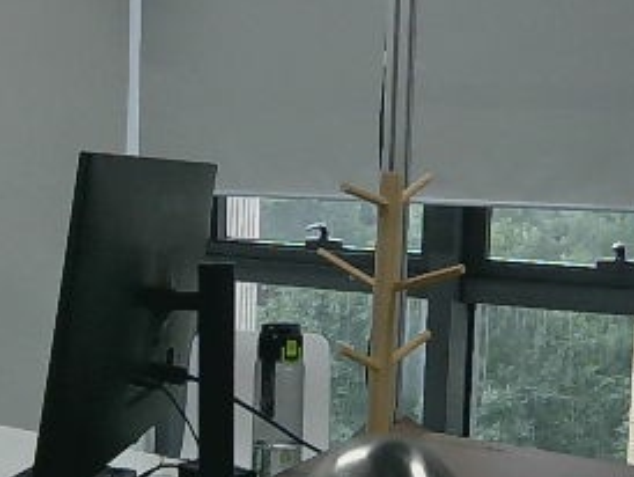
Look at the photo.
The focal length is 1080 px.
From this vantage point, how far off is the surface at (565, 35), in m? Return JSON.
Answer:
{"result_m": 2.53}
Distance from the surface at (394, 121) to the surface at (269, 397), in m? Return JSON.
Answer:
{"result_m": 0.40}
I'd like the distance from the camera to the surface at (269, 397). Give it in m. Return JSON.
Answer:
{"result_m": 1.45}
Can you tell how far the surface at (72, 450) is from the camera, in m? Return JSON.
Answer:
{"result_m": 1.00}
